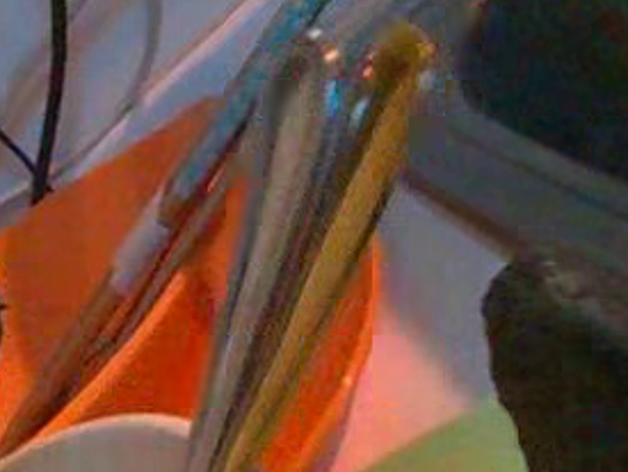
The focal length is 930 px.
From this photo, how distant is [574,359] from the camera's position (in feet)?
0.290

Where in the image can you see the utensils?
(302,213)

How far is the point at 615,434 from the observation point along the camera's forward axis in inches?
3.23

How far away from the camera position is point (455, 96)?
1.134 feet

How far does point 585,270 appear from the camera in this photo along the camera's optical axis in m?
0.096

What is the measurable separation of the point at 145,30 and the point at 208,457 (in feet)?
1.204

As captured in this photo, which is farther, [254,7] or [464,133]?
[254,7]

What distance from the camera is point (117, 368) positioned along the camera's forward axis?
0.218 metres

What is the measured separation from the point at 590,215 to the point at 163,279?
11.0 centimetres

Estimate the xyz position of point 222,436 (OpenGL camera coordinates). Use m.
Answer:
(-0.013, -0.028, -0.129)

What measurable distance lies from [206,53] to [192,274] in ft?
0.860

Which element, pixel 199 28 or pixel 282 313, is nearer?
pixel 282 313

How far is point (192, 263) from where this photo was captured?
238 millimetres

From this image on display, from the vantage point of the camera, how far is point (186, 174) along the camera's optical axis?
240 millimetres

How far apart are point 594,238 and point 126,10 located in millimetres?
292

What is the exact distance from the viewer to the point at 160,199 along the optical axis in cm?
24.5

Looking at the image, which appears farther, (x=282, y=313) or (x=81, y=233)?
(x=81, y=233)

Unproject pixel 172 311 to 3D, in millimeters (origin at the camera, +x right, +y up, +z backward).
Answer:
(-35, -19, -227)
